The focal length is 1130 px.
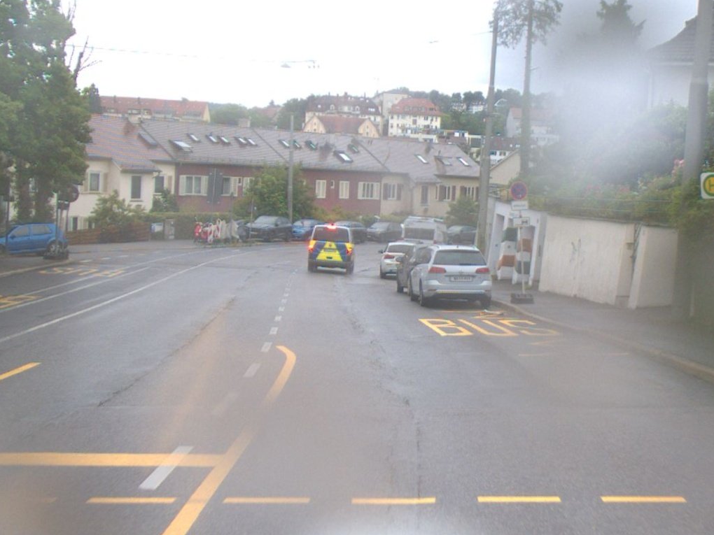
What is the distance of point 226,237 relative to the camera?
225 feet

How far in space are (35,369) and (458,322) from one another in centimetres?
1020

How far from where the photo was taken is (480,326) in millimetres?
21367

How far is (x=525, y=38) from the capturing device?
44907mm

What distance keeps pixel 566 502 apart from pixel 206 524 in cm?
217

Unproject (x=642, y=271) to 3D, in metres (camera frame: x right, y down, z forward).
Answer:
(6.35, 0.09, 24.69)

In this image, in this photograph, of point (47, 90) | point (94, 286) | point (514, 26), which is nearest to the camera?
point (94, 286)

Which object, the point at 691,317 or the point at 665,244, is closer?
the point at 691,317

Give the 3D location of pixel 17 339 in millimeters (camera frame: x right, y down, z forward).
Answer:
(-4988, 1008, 17477)

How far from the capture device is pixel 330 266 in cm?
4732

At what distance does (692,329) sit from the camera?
1879 cm

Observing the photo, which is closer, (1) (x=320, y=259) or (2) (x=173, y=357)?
(2) (x=173, y=357)

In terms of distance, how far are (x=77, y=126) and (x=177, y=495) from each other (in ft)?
111

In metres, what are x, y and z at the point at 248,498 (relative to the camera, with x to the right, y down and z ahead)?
(-0.67, 1.38, 7.25)

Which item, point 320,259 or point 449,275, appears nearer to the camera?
point 449,275

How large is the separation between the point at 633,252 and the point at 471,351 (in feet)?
35.1

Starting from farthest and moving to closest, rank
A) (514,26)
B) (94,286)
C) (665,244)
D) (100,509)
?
1. (514,26)
2. (94,286)
3. (665,244)
4. (100,509)

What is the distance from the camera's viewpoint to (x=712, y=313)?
1998 centimetres

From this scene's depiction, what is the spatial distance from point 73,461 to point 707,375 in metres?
7.48

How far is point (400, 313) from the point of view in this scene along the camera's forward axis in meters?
24.9

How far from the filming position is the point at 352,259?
47283 mm

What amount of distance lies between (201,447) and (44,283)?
2395 cm

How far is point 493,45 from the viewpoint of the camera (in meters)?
45.4
